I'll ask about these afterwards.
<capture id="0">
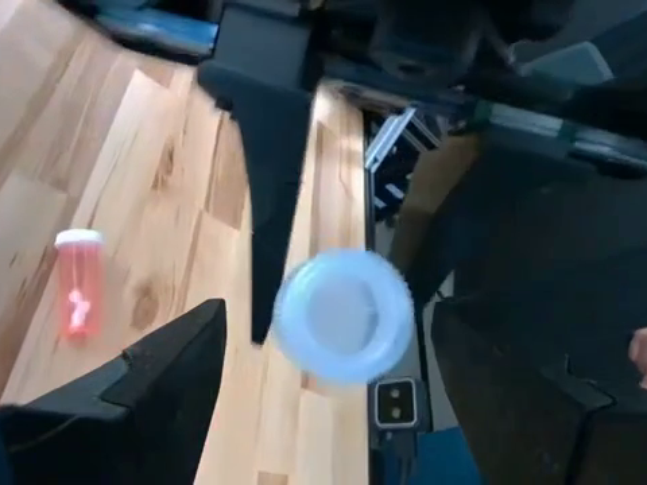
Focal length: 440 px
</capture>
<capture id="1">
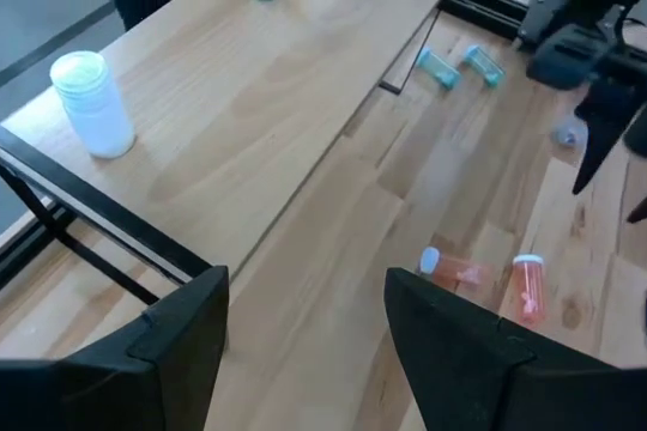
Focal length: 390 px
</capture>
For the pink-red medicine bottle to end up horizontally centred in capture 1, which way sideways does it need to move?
Left.
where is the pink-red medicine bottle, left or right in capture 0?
Left.
